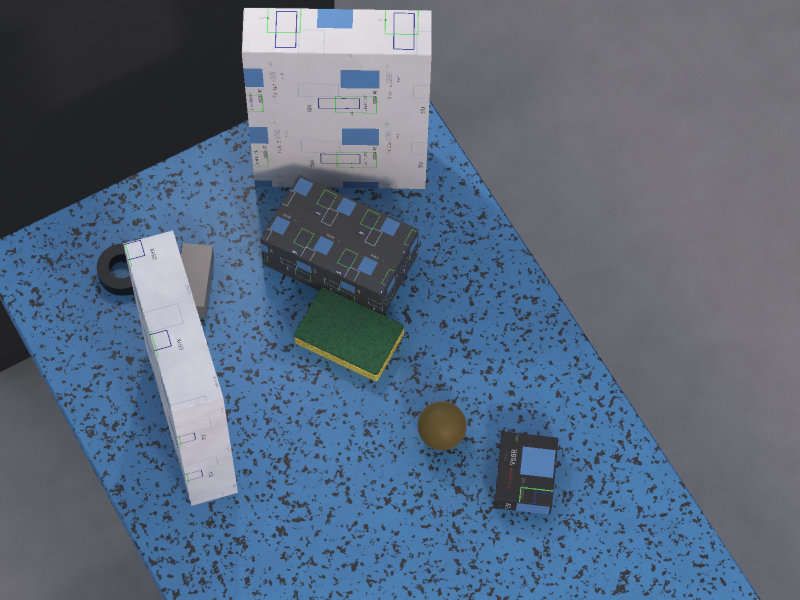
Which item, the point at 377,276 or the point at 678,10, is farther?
the point at 678,10

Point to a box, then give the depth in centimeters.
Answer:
[182,367], 231.5 centimeters

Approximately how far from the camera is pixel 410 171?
2.687 metres

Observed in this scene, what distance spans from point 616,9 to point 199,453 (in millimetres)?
1553

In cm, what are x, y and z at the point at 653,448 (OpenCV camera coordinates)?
(29.3, 17.2, 258.5)

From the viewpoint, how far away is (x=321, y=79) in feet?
8.189

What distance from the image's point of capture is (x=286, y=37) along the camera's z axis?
2.454 m

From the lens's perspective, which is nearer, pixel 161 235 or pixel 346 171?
pixel 161 235

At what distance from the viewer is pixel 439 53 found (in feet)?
12.024

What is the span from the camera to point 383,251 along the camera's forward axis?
8.570ft

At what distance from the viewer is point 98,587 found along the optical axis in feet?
10.718

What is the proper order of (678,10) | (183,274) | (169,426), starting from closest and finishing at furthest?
(183,274)
(169,426)
(678,10)

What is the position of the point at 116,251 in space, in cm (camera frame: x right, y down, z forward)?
(-33.8, -5.8, 266.5)

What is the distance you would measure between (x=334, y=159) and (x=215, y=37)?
1.192 feet

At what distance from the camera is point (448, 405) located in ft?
8.367

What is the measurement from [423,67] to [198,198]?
0.391 metres

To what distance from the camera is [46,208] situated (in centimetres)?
307.3

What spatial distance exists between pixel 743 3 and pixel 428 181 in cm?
117.1
